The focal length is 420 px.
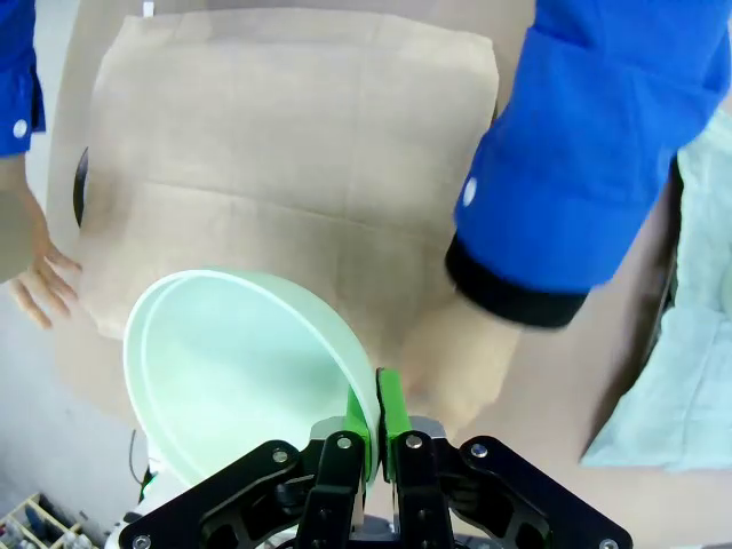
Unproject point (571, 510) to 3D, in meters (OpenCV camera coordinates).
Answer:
(0.047, 0.053, 0.079)

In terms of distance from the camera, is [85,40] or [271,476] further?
[85,40]

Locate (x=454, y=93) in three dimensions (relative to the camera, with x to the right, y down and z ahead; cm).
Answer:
(6.4, -14.7, 29.2)

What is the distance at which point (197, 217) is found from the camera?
14.57 inches

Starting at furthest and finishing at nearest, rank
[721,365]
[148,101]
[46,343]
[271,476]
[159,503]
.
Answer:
[46,343]
[159,503]
[148,101]
[721,365]
[271,476]

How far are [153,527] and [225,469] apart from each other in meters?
0.03

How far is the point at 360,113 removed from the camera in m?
0.32

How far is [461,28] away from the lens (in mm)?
296

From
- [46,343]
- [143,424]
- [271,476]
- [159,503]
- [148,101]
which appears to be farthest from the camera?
[46,343]

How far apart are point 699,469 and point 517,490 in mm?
448

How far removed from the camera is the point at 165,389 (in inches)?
6.10

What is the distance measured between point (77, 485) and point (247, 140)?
2.67 metres

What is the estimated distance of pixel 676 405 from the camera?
31.1 centimetres

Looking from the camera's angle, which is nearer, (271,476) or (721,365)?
(271,476)

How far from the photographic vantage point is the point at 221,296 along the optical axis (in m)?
0.15

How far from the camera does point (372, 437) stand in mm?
115

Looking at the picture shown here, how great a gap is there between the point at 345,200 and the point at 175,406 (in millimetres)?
226

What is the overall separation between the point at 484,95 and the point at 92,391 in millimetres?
577

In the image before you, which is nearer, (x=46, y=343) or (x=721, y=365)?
(x=721, y=365)

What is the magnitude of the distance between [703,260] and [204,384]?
389 mm

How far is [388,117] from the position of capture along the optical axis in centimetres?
31.5

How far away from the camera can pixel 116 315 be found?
40.3cm

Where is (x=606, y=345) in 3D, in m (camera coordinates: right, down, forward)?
(0.211, 0.055, 0.328)
